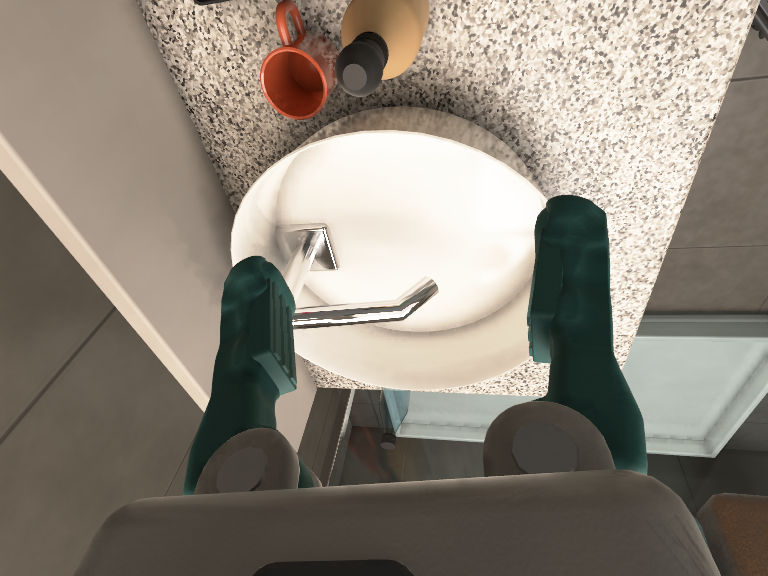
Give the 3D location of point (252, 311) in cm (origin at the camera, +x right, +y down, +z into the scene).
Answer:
(-3.4, 0.6, 10.8)

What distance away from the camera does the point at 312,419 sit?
2.215 m

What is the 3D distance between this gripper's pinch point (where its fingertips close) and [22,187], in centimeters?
44.2

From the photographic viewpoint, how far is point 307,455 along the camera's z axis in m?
2.144

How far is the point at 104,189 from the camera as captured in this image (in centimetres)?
45.2

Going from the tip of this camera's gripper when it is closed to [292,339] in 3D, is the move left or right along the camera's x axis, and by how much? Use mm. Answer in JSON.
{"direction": "left", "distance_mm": 31}

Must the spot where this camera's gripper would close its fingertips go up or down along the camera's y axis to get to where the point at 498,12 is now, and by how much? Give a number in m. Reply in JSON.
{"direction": "up", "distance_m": 0.293}

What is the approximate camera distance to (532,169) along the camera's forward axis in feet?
1.873

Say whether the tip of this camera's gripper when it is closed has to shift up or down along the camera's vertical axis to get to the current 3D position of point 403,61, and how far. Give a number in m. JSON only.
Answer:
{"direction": "up", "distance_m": 0.198}

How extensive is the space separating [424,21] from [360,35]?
0.116 m

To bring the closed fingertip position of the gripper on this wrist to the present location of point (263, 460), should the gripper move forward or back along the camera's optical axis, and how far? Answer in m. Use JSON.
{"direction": "back", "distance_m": 0.051}

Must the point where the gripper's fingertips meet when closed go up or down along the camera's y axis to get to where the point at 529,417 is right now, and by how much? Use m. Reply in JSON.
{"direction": "down", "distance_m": 0.030}

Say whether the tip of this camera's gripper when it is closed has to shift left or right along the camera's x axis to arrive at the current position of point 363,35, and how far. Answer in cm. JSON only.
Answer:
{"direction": "left", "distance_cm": 2.2}

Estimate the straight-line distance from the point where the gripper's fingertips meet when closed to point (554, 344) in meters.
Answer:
0.055

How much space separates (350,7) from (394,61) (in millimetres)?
62

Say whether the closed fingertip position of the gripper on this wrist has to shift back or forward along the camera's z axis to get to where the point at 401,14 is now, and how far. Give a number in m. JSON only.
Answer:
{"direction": "forward", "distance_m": 0.235}

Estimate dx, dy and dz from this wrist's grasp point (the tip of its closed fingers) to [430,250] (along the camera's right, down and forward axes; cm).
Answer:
(7.1, -5.2, 55.8)

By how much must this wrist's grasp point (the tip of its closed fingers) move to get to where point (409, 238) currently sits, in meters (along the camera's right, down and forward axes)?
(0.035, -0.071, 0.548)

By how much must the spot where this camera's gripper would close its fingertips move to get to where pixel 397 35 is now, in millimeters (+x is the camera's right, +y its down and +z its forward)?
(6, -207, 232)

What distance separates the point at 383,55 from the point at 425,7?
0.482ft
